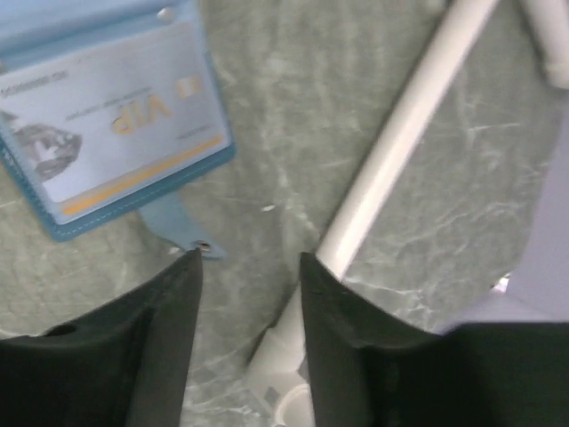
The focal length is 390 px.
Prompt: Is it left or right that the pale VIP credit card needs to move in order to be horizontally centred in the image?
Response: right

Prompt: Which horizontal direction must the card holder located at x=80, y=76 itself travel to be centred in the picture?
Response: right

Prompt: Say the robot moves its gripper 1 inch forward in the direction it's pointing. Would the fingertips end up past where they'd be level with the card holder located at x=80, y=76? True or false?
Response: false

